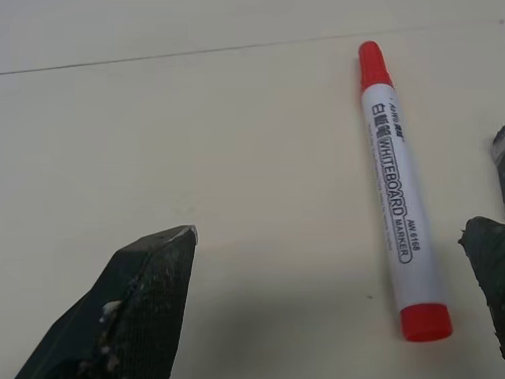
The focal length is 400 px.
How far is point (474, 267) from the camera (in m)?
0.098
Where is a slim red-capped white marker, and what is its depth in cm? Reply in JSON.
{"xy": [425, 320], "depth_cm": 11.4}
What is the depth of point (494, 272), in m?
0.087
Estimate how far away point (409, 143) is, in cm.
17.3
